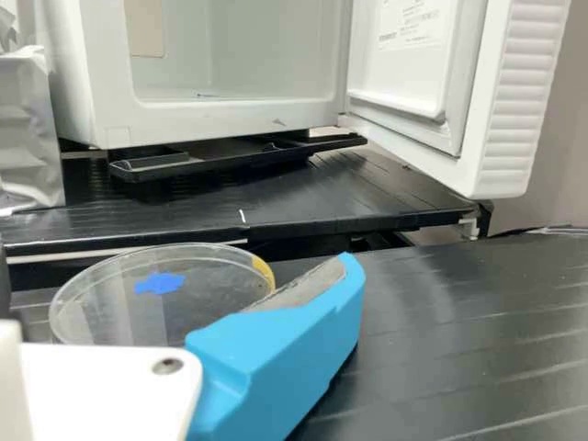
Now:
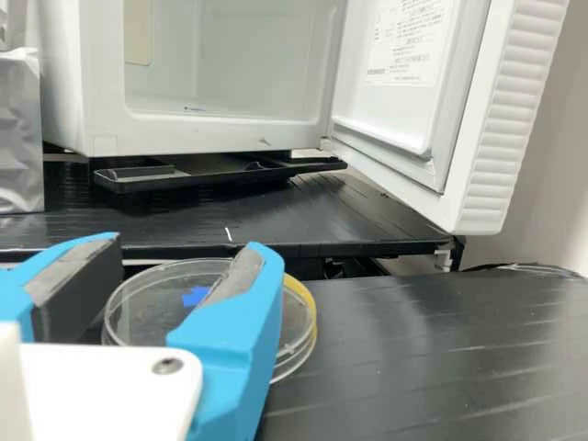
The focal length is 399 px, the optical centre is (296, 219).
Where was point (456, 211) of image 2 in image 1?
[474, 174]
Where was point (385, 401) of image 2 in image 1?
[396, 371]
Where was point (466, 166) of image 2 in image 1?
[482, 125]
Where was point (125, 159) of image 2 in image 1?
[140, 149]
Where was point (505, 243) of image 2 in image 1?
[534, 205]
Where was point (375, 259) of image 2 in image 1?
[398, 232]
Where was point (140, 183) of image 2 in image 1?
[153, 171]
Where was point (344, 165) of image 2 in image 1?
[364, 141]
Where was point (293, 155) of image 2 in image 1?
[311, 134]
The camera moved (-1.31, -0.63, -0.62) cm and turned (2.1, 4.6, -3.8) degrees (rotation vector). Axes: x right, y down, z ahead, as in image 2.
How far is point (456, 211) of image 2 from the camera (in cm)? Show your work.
Match in image 1: (474, 174)
Lens distortion: small
Corrected for the turn = (474, 174) rotated by (-2.1, -4.6, 3.8) degrees = (438, 200)
Shift in x = 438 − 456 = -18 px
Pixels from centre = 438 − 296 = 142 px
Depth = (focal length × move right − pixels from centre × move ahead) ÷ shift = (399 × (-1.31) − 142 × (-0.62)) ÷ (-18) = (-522.69 − (-88.04)) ÷ (-18) = -434.65 ÷ (-18) = 24.1 cm
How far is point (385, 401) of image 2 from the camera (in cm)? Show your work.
Match in image 1: (396, 371)
Lens distortion: small
Corrected for the turn = (396, 371) rotated by (-2.1, -4.6, 3.8) degrees = (353, 391)
Shift in x = 353 − 385 = -32 px
Pixels from centre = 353 − 296 = 57 px
Depth = (focal length × move right − pixels from centre × move ahead) ÷ shift = (399 × (-1.31) − 57 × (-0.62)) ÷ (-32) = (-522.69 − (-35.34)) ÷ (-32) = -487.35 ÷ (-32) = 15.2 cm
